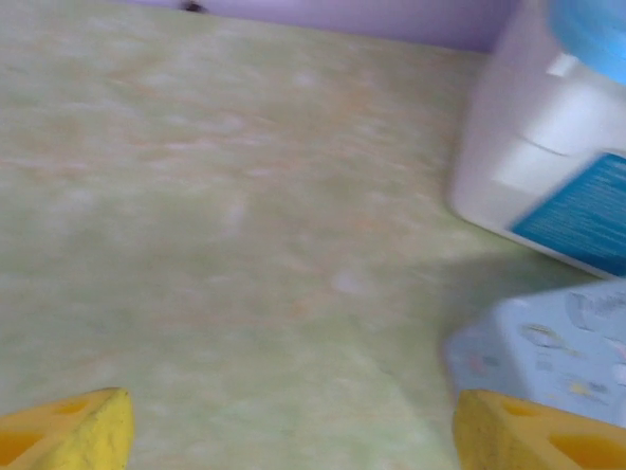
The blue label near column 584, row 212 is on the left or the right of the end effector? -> Right.
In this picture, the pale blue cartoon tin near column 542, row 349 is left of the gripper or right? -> Right.
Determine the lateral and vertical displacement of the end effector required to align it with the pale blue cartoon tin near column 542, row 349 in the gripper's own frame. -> Right by 5.4 inches / down by 3.3 inches.
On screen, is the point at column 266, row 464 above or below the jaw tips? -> Below.
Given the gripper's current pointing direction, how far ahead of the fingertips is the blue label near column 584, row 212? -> About 8.0 inches.
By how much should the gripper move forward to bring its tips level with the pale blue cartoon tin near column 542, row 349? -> About 4.2 inches.
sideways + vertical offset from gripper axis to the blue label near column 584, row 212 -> Right by 8.1 inches / down by 1.7 inches.
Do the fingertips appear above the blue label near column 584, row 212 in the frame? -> No.
